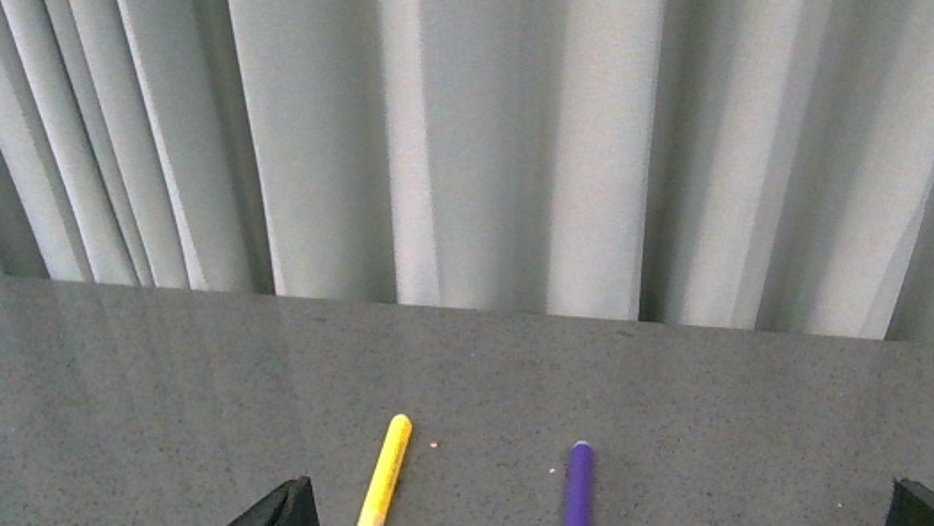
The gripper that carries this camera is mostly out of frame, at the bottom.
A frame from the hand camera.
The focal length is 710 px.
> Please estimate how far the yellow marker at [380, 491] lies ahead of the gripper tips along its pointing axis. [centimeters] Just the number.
26.7
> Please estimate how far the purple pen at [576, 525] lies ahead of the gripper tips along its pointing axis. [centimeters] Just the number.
24.6
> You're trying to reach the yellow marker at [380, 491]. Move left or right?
left
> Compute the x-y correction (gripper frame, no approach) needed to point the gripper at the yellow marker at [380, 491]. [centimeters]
left by 10.0, down by 22.5
